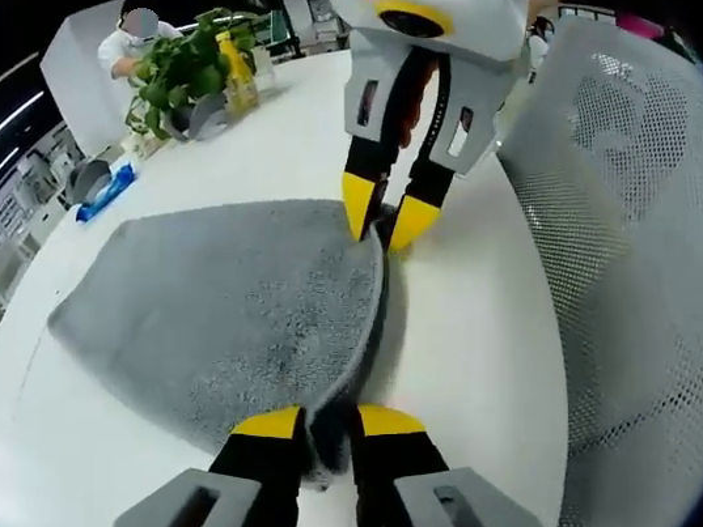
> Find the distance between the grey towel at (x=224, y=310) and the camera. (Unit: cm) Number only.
15.4
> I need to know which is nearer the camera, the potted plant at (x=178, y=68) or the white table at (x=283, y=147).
white table
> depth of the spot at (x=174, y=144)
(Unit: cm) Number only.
52.8
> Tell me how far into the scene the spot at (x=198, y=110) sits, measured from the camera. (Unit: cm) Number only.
40.9
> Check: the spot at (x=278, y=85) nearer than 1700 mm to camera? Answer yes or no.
yes
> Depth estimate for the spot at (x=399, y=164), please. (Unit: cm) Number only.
25.1
